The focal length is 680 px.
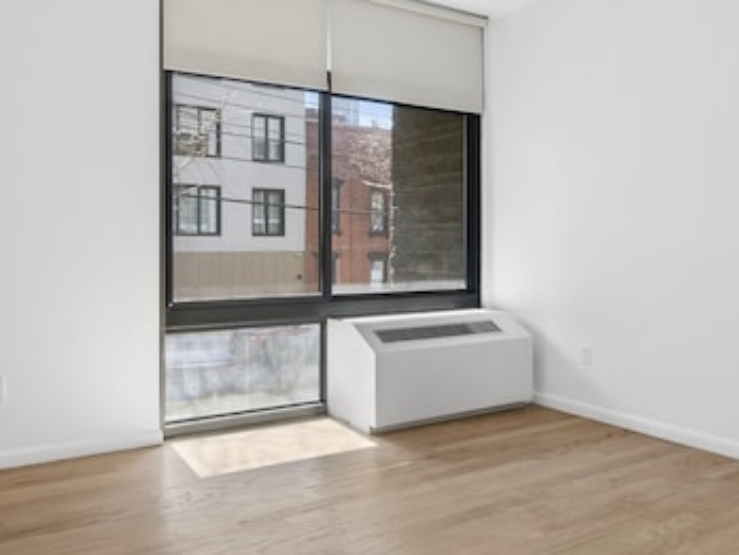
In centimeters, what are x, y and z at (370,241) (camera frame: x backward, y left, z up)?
(-431, -1, 23)

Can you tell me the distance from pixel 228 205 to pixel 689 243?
2419 mm

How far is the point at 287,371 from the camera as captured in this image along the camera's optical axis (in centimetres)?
406

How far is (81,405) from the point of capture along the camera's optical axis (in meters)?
3.28

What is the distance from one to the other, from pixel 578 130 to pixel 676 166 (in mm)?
690

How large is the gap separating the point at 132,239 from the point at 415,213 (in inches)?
73.6

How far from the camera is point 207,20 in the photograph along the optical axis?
3494mm

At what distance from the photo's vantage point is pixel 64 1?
3.13 meters

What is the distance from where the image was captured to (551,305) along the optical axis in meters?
4.23

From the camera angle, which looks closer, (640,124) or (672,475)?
(672,475)

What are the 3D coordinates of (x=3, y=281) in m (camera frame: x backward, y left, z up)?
(-3.06, 1.64, -0.01)

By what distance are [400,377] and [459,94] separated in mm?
1972

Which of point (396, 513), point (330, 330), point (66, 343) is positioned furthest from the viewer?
point (330, 330)

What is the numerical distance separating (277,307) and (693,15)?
8.71 feet

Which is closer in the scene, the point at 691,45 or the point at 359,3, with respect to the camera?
the point at 691,45

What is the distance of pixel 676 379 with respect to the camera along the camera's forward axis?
3.54 meters

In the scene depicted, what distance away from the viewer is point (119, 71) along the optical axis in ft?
10.8

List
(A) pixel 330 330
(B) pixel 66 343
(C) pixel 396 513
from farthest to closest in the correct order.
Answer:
(A) pixel 330 330
(B) pixel 66 343
(C) pixel 396 513

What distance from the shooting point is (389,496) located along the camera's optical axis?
110 inches

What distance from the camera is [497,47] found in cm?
451

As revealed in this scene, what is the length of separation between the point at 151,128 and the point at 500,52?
2385 millimetres

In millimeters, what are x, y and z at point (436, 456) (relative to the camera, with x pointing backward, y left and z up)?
(-3318, -320, -850)

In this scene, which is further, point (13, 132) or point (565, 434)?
point (565, 434)
